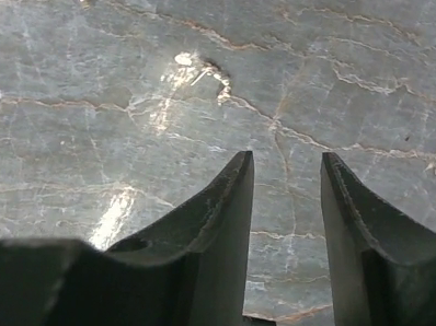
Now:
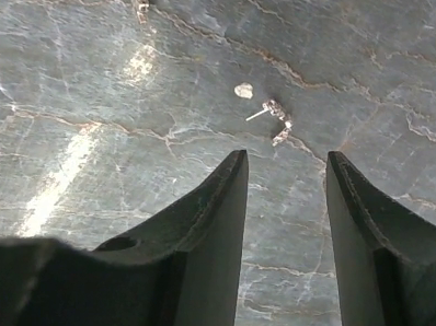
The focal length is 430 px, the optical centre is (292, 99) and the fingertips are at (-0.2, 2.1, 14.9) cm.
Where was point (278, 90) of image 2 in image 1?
[212, 55]
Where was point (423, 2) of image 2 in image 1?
out of view
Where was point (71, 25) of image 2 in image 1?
[34, 19]
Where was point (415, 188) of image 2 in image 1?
[363, 137]
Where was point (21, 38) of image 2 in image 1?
out of view
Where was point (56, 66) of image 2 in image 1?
[27, 55]
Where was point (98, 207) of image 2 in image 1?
[83, 182]
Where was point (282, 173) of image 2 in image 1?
[235, 133]
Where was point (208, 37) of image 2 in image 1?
[143, 15]
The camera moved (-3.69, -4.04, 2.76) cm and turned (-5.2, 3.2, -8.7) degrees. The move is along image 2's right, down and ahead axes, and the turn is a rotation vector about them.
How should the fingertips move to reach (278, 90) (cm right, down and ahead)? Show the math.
In image 1: (212, 55)
Lens distortion: small
Corrected for the turn = (212, 55) rotated by (5.2, -3.2, 8.7) degrees = (196, 1)
Parallax in y = 1 - 90 = -89 px
Pixels from centre = 1 - 99 = -98 px
Depth = (focal length × move down - pixels from centre × move ahead) / parallax = (430 × (-4.04) - (-98) × 2.76) / (-89) = (-1737.2 - (-270.48)) / (-89) = -1466.72 / (-89) = 16.5 cm
Right of the camera = (x - centre x) × depth / focal length = (278 - 292) × 16.5 / 430 = -0.5 cm
Down from the camera = (y - centre y) × depth / focal length = (90 - 99) × 16.5 / 430 = -0.3 cm
From the fingertips = (right, down, depth) - fingertips = (-0.5, -0.3, 16.5) - (-0.2, 2.1, 14.9) = (-0.3, -2.4, 1.6) cm
If I closed now, would that point be between the fingertips? no
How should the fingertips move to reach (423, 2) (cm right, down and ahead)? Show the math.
In image 1: out of view, so can't triangulate
Depth by eye ≈ 15.2 cm
Right of the camera = (x - centre x) × depth / focal length = (423 - 292) × 15.2 / 430 = 4.6 cm
Down from the camera = (y - centre y) × depth / focal length = (2 - 99) × 15.2 / 430 = -3.4 cm
From the fingertips = (right, down, depth) - fingertips = (4.6, -3.4, 15.2) - (-0.2, 2.1, 14.9) = (4.8, -5.5, 0.3) cm
If I closed now, would that point be between the fingertips? no
